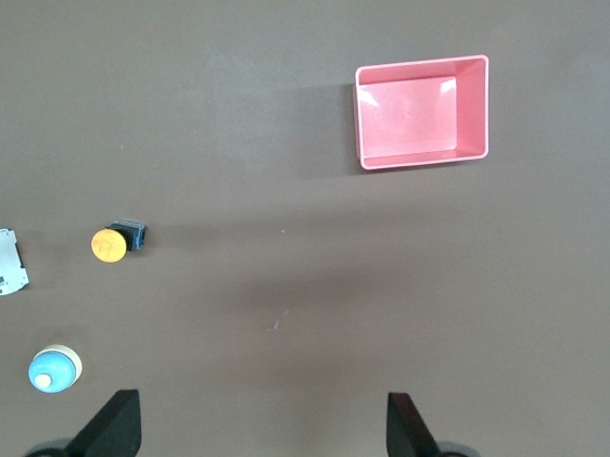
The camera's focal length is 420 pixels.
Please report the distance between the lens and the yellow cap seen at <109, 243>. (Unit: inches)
18.8 in
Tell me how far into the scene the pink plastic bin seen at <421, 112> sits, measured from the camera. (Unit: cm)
52.6 cm
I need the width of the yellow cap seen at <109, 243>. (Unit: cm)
4.0 cm
